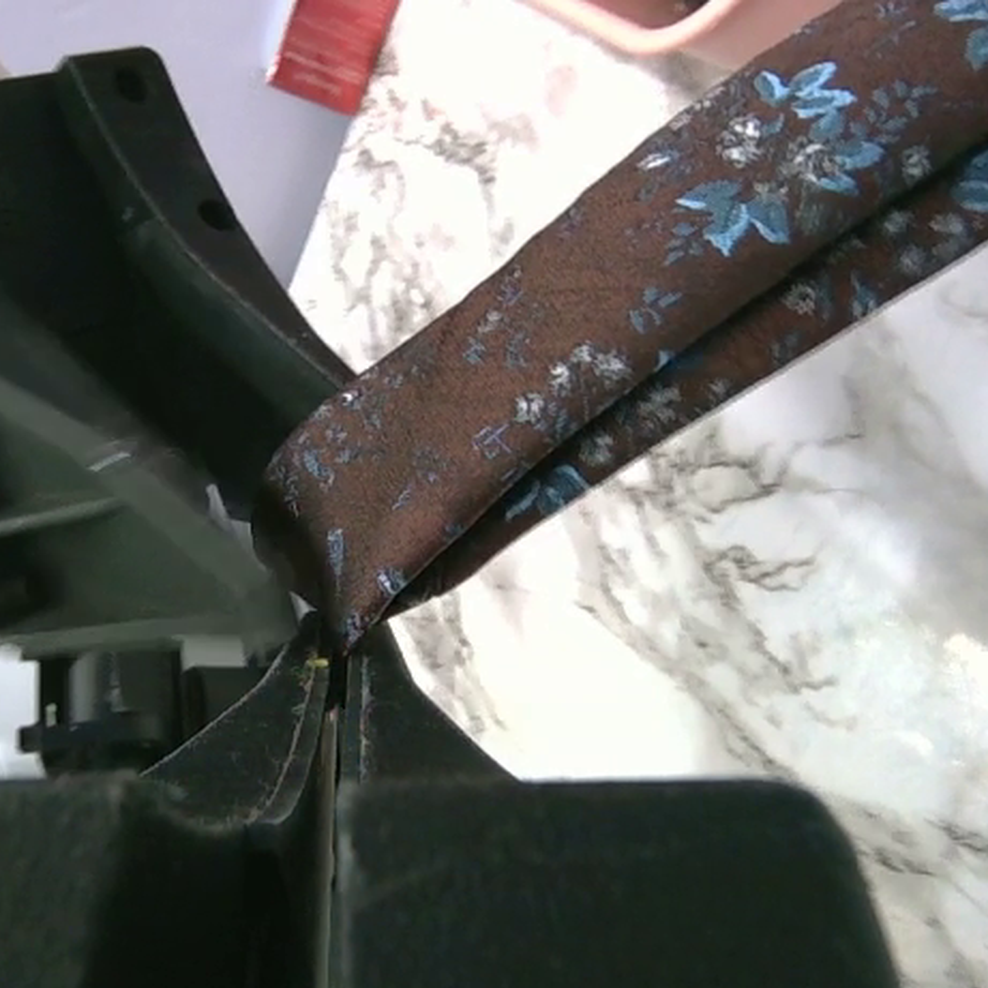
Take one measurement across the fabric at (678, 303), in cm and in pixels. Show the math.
Physical size: about 3.2 cm
Endpoints: (600, 182), (736, 393)
Apparent size = sqrt((736 - 600)^2 + (393 - 182)^2) = 251 px
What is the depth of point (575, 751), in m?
0.30
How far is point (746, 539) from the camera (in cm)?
24.4
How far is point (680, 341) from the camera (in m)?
0.10
